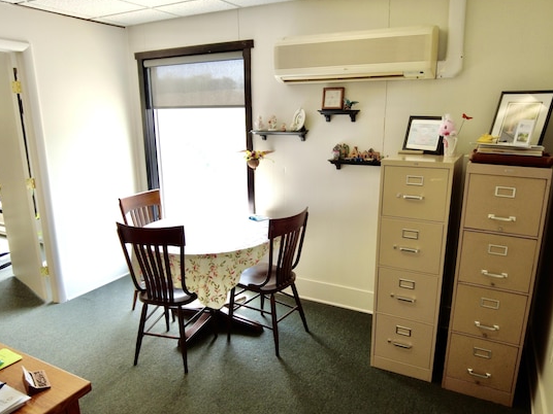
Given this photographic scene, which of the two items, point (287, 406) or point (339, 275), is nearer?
point (287, 406)

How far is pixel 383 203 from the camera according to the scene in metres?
2.22

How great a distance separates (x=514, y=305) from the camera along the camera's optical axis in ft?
6.46

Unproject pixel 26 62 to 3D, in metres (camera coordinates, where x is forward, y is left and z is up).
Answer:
(3.09, 1.89, 1.10)

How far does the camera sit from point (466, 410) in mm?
2057

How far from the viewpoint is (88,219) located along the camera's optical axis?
364 centimetres

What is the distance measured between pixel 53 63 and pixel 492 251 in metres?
3.45

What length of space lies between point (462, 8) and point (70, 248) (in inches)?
138

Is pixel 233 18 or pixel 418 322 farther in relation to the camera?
pixel 233 18

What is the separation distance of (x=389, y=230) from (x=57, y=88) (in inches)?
112

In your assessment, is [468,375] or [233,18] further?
[233,18]

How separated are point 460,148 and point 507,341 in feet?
4.05

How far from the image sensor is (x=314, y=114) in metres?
3.05

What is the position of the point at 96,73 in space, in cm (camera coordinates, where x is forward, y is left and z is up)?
(358, 159, 118)

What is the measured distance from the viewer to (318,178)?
3131mm

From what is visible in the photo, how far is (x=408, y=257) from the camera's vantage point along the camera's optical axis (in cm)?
223

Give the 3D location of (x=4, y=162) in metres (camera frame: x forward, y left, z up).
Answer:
(3.56, 2.38, 0.39)

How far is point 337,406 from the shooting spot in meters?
2.11

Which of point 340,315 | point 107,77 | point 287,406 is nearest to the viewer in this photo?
point 287,406

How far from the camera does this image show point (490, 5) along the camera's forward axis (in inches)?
92.7

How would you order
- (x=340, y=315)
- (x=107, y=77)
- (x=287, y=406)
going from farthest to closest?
(x=107, y=77) > (x=340, y=315) > (x=287, y=406)

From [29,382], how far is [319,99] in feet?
8.16

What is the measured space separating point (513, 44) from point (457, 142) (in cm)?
64
